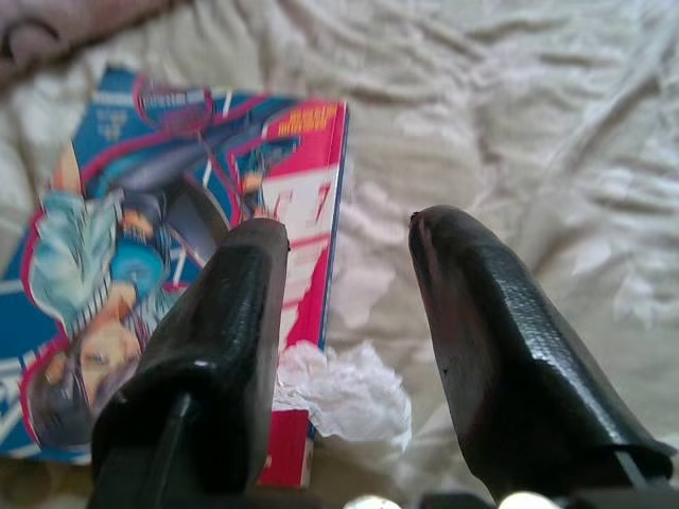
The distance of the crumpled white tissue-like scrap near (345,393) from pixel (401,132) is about 17 cm.
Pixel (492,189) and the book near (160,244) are 19 cm apart.
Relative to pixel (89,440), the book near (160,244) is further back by 4 cm.
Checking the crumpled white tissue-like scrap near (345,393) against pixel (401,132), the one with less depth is the crumpled white tissue-like scrap near (345,393).
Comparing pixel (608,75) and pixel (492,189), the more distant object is pixel (608,75).
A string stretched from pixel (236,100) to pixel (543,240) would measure 20 cm.
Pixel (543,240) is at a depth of 24 cm.
